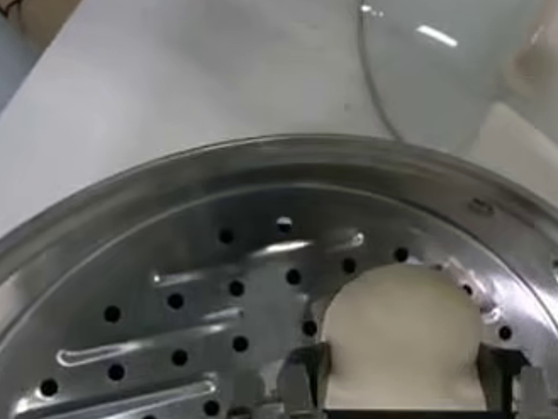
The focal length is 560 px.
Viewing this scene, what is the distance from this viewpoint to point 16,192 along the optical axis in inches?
15.10

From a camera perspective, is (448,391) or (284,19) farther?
(284,19)

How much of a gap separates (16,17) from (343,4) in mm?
915

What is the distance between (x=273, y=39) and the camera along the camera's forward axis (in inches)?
15.81

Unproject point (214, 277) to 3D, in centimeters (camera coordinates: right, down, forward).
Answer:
(-2.8, 3.1, 26.5)

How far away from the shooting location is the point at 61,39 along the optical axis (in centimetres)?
39.7

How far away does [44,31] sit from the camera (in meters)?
1.128

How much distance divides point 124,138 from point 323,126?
132 mm

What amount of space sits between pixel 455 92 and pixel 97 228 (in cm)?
27.4

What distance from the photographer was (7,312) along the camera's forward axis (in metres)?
0.251

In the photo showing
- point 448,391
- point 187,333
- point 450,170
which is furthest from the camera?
point 187,333

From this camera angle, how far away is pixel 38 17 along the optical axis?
113.2cm

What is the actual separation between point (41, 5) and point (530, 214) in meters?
1.124

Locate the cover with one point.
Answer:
(523, 38)

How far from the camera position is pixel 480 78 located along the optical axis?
0.404 metres

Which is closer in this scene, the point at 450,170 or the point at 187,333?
the point at 450,170

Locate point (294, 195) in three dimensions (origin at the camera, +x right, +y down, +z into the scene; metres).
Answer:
(0.008, -0.006, 0.257)

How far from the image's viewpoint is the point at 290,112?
39.6 centimetres
